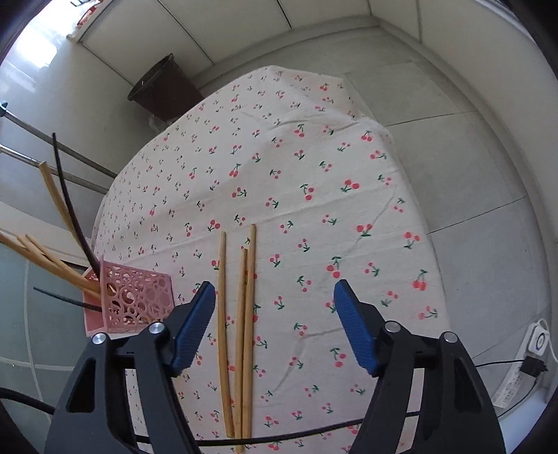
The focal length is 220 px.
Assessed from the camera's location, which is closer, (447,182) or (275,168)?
(275,168)

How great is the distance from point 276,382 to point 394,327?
0.468ft

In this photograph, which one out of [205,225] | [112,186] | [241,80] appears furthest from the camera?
[112,186]

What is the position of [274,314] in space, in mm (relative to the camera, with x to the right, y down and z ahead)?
(0, 74, 183)

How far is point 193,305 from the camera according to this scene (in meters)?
0.089

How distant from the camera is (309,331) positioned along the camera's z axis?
0.548 feet

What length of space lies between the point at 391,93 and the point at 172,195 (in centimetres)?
64.6

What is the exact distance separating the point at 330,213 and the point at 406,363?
0.150m

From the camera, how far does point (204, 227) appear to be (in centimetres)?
24.3

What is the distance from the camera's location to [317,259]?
18.3cm

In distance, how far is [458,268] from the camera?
0.315 m

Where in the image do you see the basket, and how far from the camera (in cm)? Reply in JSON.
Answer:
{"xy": [136, 300], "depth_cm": 18.4}

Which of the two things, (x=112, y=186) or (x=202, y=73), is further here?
(x=202, y=73)

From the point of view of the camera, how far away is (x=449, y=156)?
0.374 m

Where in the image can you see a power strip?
[511, 385]

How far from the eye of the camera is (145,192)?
0.312 metres

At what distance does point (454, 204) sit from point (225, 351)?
50.6cm

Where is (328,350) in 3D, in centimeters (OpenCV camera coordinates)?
(4.4, 9.9, 15.6)

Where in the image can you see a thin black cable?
[279,437]

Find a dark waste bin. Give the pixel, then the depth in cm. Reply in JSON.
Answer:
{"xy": [164, 87], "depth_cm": 60.3}

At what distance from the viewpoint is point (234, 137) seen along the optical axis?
0.847 ft
